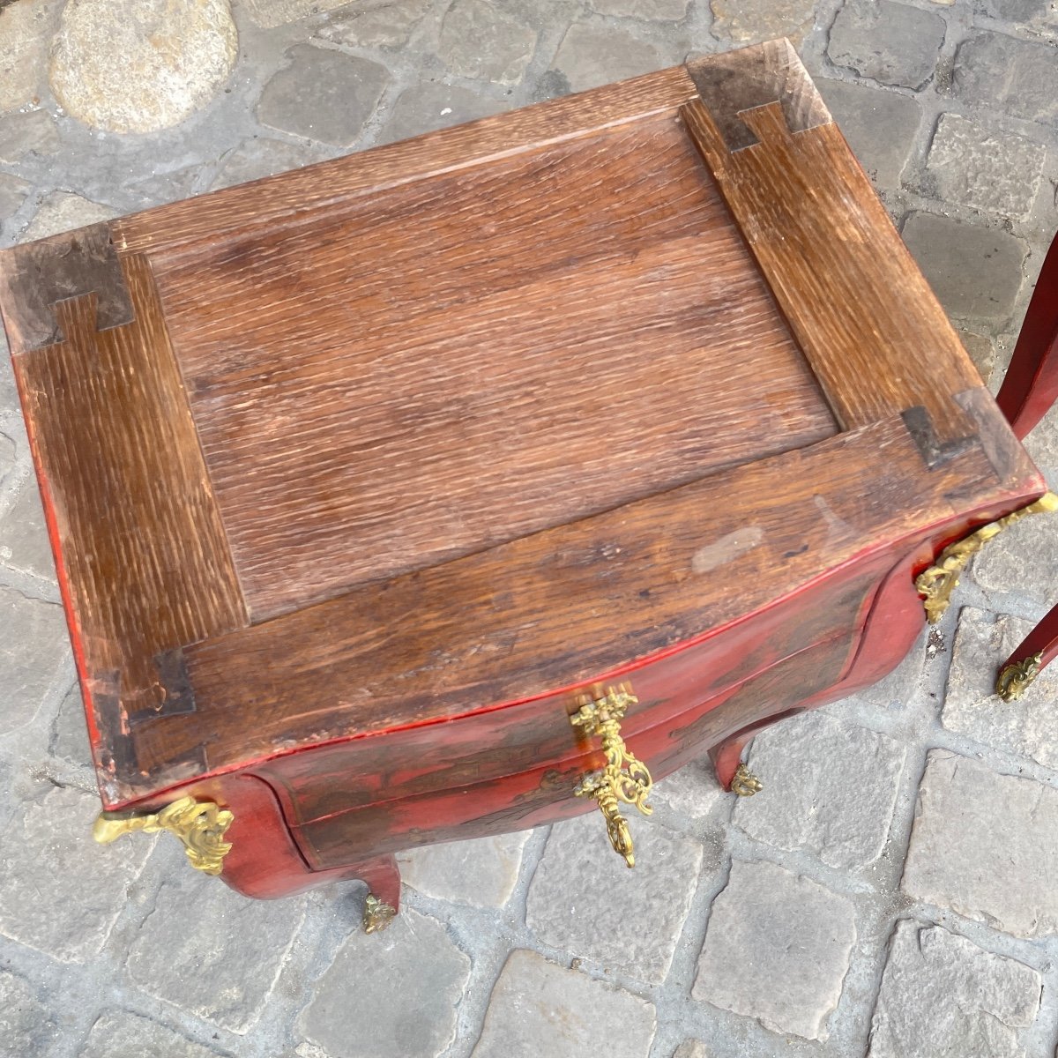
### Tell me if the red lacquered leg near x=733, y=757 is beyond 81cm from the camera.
yes

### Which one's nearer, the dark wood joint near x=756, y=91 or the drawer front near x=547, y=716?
the drawer front

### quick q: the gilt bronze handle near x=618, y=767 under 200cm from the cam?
yes

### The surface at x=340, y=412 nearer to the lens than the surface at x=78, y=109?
yes

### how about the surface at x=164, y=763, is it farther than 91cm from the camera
no

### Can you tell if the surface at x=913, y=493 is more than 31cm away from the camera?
yes

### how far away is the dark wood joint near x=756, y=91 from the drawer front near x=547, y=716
around 36.3cm

